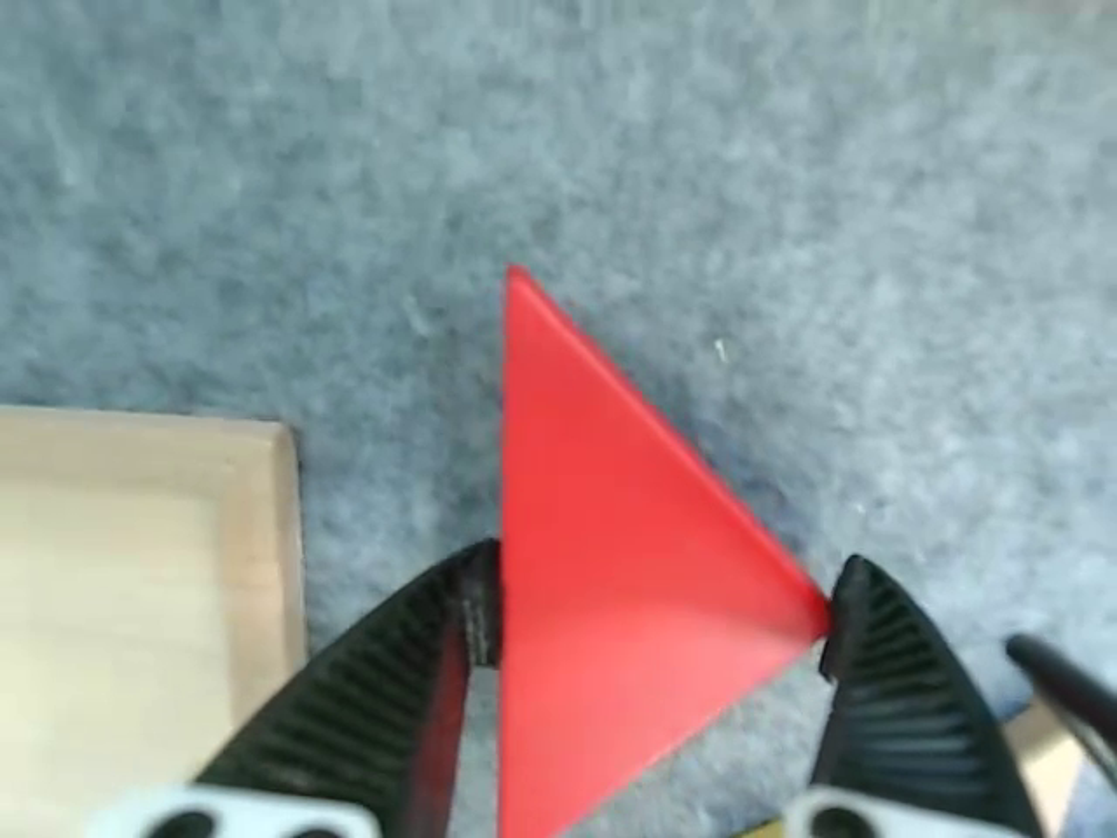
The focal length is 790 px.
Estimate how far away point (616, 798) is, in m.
0.145
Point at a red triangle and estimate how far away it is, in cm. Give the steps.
Position in the image: (653, 603)
Edges: (504, 552), (788, 555)
Size in pixels = sqrt((788 - 504)^2 + (555 - 552)^2) = 284 px
Physical size ≈ 4.1 cm
Depth = focal length * physical size / size in pixels = 790 * 4.1 / 284 = 11.4 cm
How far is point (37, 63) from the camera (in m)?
0.114
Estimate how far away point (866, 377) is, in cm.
12.1
